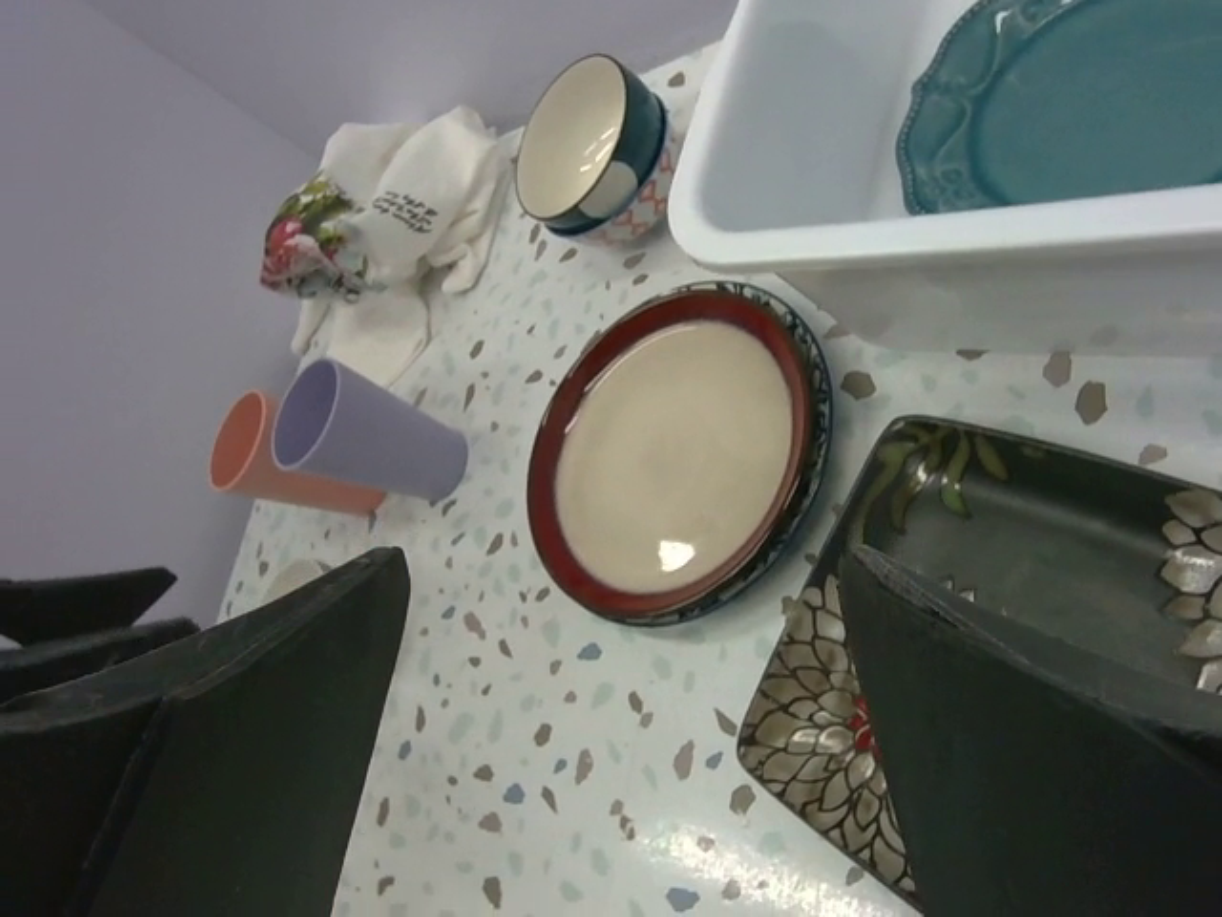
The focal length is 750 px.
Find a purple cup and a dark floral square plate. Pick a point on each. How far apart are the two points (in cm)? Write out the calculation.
Purple cup: at (340, 428), depth ≈ 51.5 cm
Dark floral square plate: at (1083, 545), depth ≈ 30.6 cm
Difference in the image plane ≈ 38.9 cm
Depth difference = 51.5 - 30.6 = 20.9 cm
Straight-line distance = √(difference in the image plane² + depth difference²) = √(38.9² + 20.9²) = 44.2 cm
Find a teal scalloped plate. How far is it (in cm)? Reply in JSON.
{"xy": [1045, 100], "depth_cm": 37.6}
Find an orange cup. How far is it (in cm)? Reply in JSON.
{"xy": [243, 469], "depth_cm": 57.3}
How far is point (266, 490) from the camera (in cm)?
59.7
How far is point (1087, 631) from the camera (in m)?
0.298
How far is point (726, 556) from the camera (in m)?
0.397
